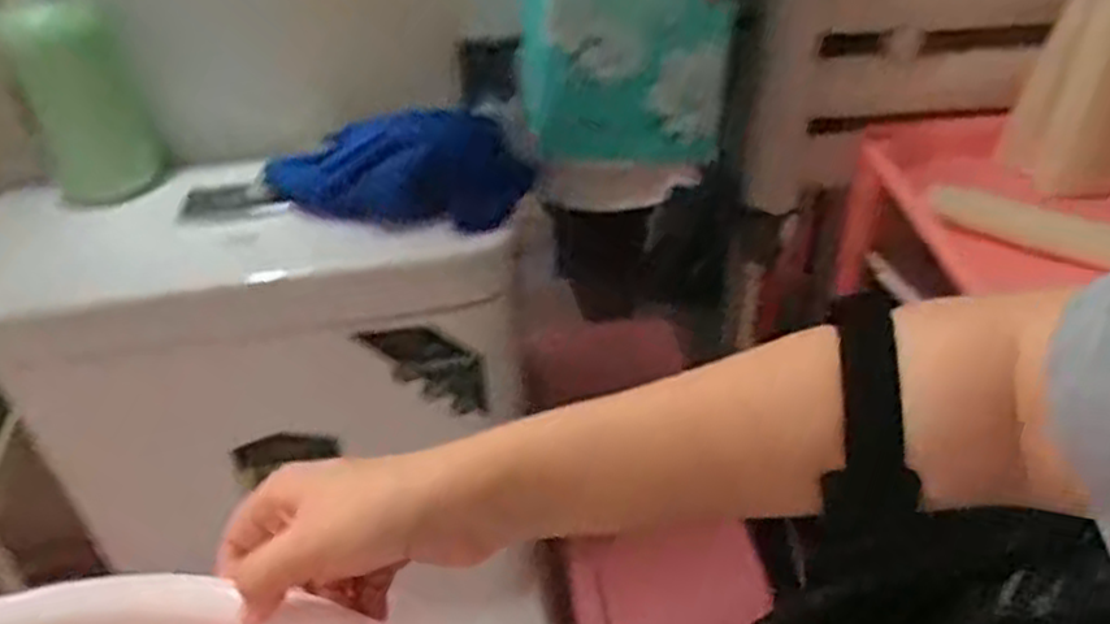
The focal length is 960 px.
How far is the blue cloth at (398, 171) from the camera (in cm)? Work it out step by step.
Edge pixels: (268, 162), (534, 182)
Physical span ~ 18.7 cm
Span in pixels = sqrt((534 - 268)**2 + (182 - 162)**2) = 267 px
Depth = focal length * physical span / span in pixels = 960 * 18.7 / 267 = 67.2 cm
